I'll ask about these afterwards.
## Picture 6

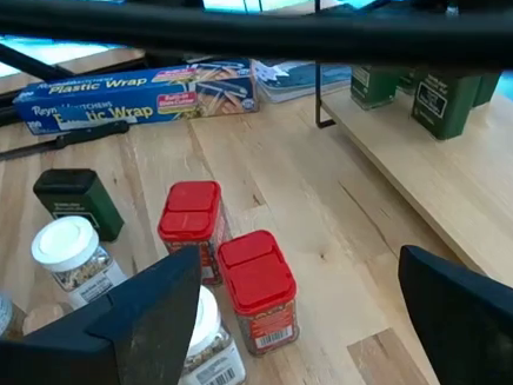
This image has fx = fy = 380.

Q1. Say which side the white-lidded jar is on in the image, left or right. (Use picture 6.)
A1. left

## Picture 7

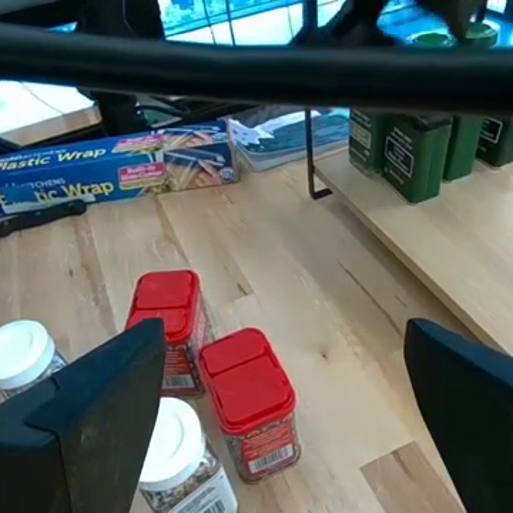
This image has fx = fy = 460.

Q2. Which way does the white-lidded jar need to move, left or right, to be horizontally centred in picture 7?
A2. right

